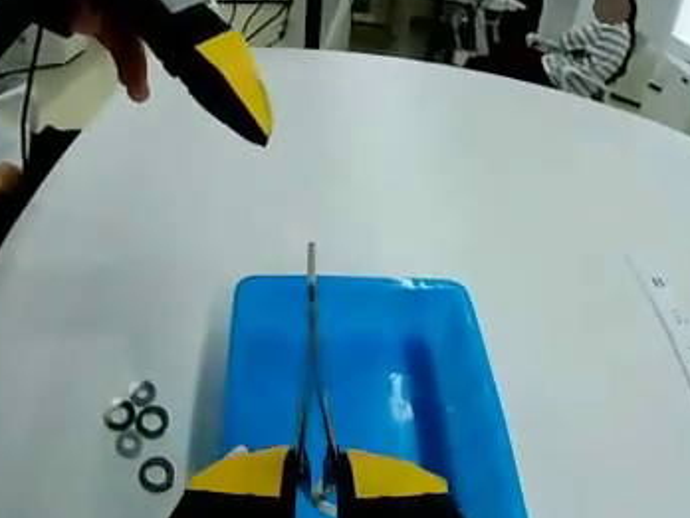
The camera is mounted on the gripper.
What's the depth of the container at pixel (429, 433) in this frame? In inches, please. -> 8.3 inches
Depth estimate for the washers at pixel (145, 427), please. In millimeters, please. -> 192 millimeters
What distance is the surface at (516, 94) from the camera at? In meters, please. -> 0.615 meters
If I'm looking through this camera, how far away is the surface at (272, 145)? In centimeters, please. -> 39.7 centimeters
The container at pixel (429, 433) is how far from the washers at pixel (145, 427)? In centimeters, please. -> 15.3 centimeters
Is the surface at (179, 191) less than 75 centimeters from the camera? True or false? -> true
